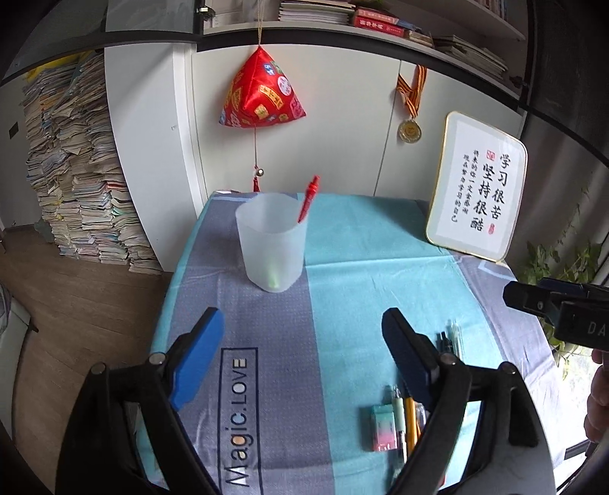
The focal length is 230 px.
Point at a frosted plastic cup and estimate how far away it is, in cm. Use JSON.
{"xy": [271, 238], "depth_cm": 22.0}
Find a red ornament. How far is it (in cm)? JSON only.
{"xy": [261, 98], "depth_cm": 36.8}
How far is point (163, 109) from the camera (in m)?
0.420
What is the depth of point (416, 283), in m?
0.304
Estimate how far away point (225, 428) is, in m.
0.159
